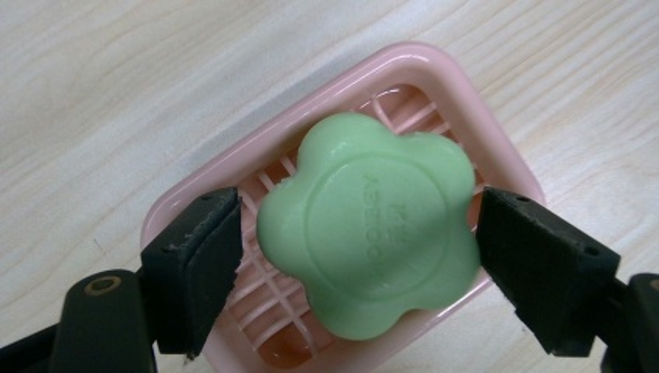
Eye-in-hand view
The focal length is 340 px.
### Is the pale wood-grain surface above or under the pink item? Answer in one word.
Under

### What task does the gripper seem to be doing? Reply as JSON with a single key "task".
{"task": "picking up or placing the soap"}

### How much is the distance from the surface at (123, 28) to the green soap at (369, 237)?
About 134 mm.

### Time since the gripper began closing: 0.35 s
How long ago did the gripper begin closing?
0.35 s ago

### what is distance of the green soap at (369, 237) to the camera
About 89 mm.

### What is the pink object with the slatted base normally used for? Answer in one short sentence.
It holds a bar of soap and lets water drain away.

